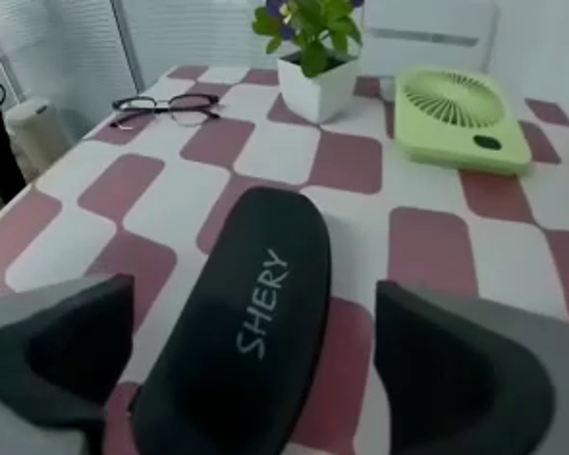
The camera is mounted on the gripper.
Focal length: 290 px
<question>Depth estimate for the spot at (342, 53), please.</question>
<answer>The spot at (342, 53) appears at a camera distance of 24.5 cm.</answer>
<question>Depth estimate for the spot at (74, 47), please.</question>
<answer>The spot at (74, 47) appears at a camera distance of 90.0 cm.</answer>
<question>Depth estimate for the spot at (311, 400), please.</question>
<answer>The spot at (311, 400) appears at a camera distance of 15.3 cm.</answer>
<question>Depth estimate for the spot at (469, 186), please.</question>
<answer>The spot at (469, 186) appears at a camera distance of 24.1 cm.</answer>
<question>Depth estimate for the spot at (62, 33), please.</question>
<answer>The spot at (62, 33) appears at a camera distance of 85.1 cm.</answer>
